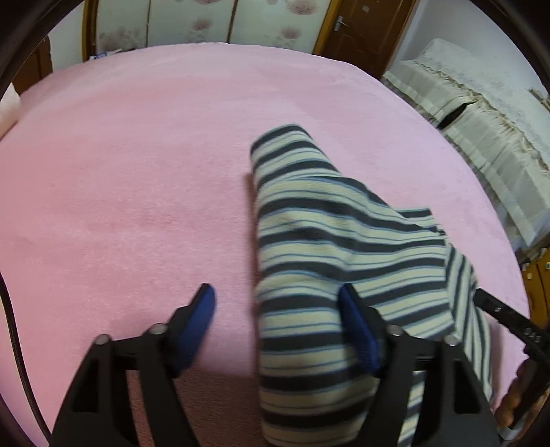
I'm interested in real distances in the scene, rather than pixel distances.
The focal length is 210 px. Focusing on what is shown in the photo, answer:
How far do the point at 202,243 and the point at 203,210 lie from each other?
1.35 inches

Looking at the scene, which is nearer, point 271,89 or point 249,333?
point 249,333

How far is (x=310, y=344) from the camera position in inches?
3.44

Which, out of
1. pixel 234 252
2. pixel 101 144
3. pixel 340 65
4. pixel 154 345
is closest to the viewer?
pixel 154 345

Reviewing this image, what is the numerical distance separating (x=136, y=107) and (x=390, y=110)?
2.159ft

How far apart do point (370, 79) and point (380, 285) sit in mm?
1042

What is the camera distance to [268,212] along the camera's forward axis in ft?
0.47

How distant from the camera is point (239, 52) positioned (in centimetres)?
65.7

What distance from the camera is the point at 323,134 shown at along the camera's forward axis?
0.30 m

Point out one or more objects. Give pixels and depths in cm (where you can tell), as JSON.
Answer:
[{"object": "brown door", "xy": [361, 27]}, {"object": "striped garment", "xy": [327, 240]}, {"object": "pink bedcover", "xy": [137, 171], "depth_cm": 19.7}]

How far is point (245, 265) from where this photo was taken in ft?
0.53

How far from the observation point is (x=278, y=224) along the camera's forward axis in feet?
0.44

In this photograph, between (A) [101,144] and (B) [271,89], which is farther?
(B) [271,89]

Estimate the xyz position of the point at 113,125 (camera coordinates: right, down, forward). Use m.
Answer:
(-0.271, -0.182, 0.245)

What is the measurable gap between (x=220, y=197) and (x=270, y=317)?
0.13m

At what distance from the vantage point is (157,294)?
13.5 centimetres

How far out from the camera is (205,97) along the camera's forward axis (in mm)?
322

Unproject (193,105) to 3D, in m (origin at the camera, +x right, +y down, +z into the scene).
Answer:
(-0.141, -0.222, 0.299)
